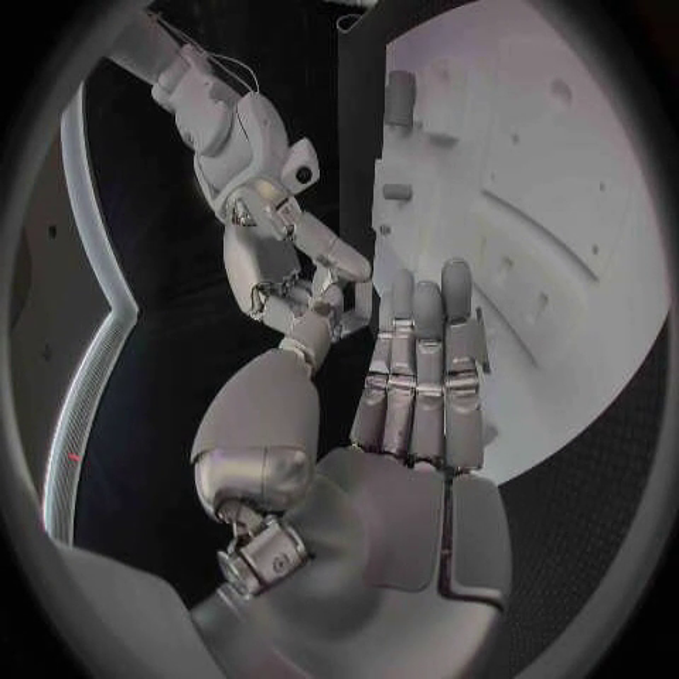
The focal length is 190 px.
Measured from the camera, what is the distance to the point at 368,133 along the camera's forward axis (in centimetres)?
29.7

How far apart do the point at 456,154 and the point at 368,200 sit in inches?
10.50

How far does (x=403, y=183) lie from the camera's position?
0.21 meters

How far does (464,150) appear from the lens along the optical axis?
0.398ft

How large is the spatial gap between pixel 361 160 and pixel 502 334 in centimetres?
40.5

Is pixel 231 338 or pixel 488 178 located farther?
pixel 231 338

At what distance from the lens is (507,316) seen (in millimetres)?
118

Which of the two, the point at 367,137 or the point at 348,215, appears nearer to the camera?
the point at 367,137

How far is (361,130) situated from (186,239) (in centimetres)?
110.3

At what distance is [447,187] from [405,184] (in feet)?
0.20

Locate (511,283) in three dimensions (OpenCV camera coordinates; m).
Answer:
(0.130, -0.034, 0.109)

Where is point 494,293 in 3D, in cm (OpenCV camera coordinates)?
(12.8, -3.0, 12.8)

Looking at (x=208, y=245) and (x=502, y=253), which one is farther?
(x=208, y=245)

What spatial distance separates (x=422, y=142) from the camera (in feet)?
0.56

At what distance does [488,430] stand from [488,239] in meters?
0.15

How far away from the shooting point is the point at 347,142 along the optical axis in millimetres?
410

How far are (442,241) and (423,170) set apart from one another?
3.03 inches

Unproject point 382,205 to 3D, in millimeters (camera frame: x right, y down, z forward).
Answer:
(66, -176, 282)

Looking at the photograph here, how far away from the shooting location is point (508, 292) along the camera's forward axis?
0.11 meters

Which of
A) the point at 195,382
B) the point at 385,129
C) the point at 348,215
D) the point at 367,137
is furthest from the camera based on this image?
the point at 195,382

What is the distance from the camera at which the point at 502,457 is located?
0.440ft

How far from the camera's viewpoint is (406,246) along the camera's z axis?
9.95 inches

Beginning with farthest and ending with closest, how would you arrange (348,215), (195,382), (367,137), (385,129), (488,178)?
(195,382) > (348,215) > (367,137) > (385,129) > (488,178)
